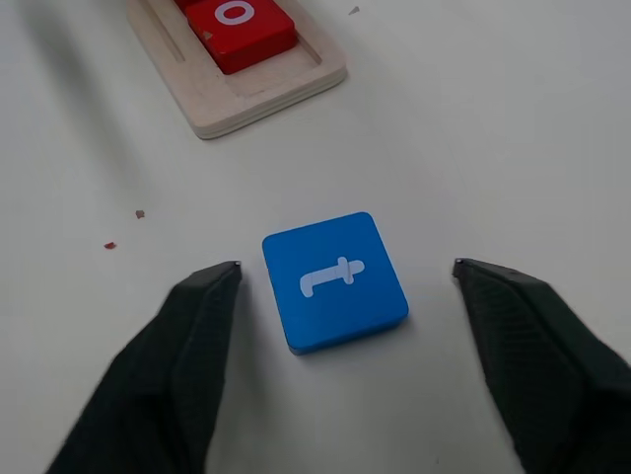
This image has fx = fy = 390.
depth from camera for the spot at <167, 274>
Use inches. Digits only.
4.4
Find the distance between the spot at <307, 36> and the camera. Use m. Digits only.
0.148
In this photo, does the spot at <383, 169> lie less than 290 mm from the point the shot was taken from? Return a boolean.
true
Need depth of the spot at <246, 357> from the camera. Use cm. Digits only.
9.9
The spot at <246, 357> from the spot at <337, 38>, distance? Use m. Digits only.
0.129
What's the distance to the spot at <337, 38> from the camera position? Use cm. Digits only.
15.7
